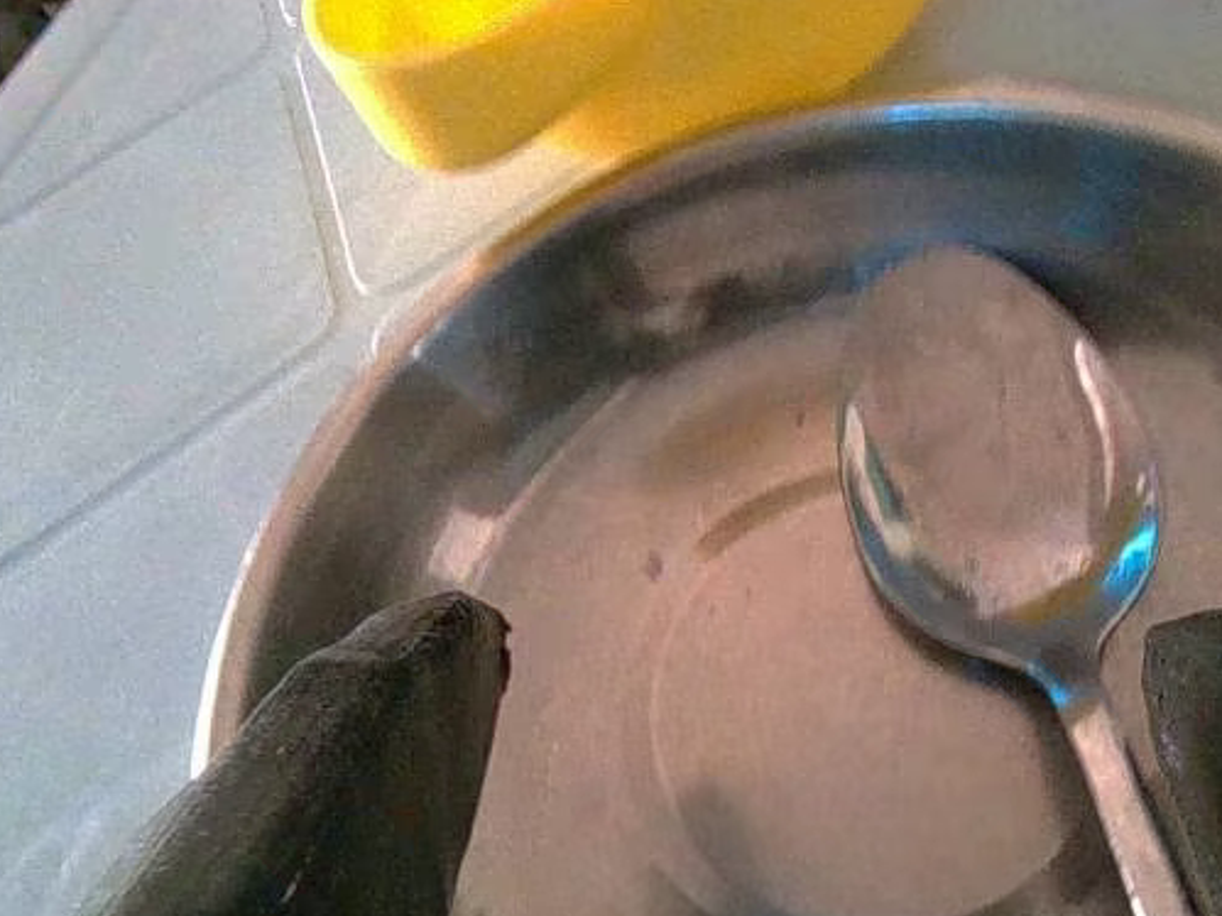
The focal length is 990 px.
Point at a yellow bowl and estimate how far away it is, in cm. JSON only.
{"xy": [451, 77], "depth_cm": 12.7}
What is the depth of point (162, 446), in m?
0.199
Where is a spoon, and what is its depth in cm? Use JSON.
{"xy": [997, 464], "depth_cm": 12.9}
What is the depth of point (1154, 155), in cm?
13.0
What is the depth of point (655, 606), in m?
0.146
